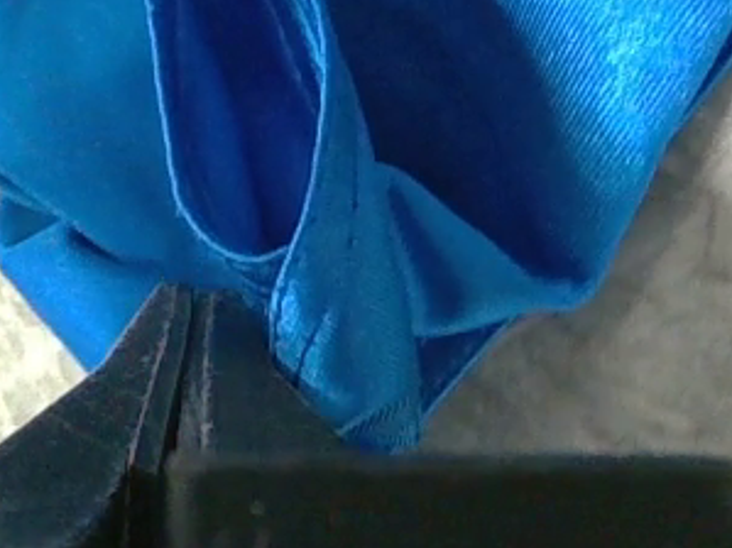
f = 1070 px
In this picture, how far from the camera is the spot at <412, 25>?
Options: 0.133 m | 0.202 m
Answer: 0.133 m
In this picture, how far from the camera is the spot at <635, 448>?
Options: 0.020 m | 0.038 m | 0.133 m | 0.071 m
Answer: 0.133 m
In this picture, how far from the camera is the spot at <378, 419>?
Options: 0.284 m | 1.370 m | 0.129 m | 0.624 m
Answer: 0.129 m
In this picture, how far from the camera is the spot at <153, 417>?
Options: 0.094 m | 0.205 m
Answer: 0.094 m
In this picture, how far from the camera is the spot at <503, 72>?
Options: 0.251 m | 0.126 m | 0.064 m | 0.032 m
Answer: 0.126 m
